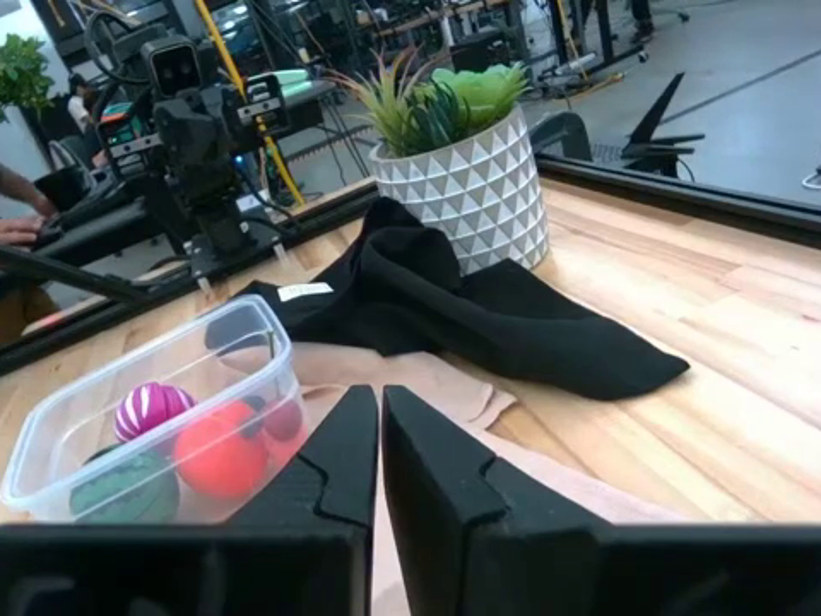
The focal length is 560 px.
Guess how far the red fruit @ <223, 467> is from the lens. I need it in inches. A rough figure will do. It's about 13 in away.
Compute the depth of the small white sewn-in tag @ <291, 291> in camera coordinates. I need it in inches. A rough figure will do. That's 18 in.
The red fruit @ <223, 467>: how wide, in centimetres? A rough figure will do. Looks like 5 cm.
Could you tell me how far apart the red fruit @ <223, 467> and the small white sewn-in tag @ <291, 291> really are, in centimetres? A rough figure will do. Around 17 cm, point to point.
